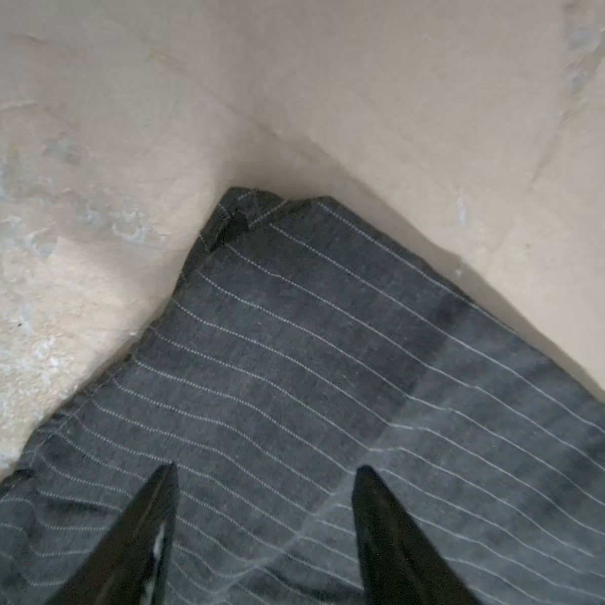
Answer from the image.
- depth to the cloth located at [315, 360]: 12.7 centimeters.
- the cloth lateral offset from jaws: Right: 2.0 centimeters.
- fingers-to-cloth vertical offset, gripper frame: Up: 1.0 centimeters.
